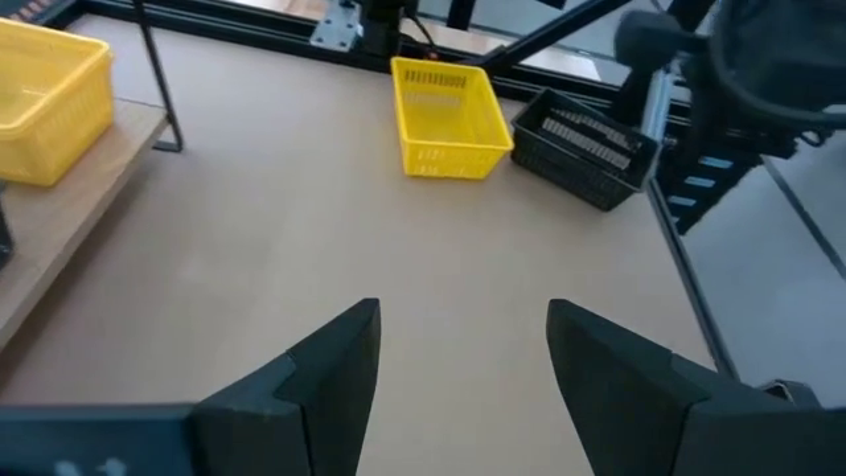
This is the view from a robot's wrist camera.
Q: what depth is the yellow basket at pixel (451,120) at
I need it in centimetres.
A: 56.4 centimetres
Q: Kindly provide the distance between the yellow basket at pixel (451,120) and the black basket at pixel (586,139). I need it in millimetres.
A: 179 millimetres
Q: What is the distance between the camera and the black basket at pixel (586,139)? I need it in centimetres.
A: 56.1 centimetres
